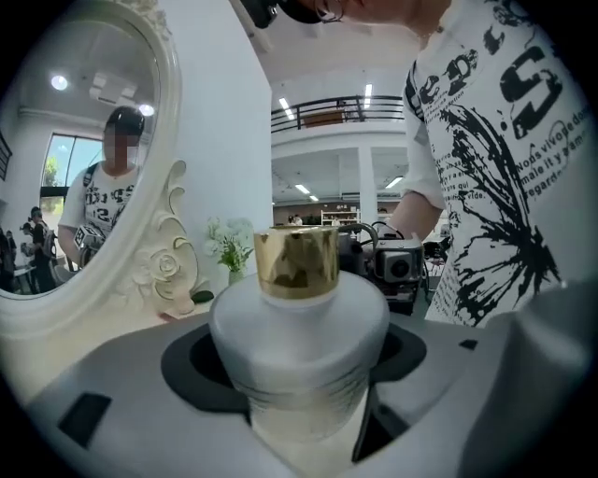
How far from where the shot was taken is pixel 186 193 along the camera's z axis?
0.286 meters

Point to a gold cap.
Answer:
(297,261)

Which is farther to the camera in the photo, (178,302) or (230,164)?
(230,164)

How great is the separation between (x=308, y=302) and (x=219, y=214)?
0.443 m

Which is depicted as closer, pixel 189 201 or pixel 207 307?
pixel 207 307

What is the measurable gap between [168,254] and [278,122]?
3731mm

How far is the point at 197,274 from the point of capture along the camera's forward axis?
0.300m

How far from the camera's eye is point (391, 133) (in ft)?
6.569

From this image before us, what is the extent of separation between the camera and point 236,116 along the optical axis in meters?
0.458

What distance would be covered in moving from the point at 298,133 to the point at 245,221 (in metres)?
2.969

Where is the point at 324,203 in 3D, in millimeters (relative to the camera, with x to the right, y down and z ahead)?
(833, -1122, 4358)

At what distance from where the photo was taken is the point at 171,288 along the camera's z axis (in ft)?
0.737

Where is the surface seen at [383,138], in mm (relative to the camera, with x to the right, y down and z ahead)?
(1588, -1884, 2068)

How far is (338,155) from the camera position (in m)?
2.651

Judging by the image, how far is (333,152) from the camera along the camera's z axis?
8.329 ft

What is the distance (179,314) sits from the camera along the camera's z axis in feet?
0.698

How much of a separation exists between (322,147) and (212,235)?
284.5cm

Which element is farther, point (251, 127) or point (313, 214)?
point (313, 214)

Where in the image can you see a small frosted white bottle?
(300,327)
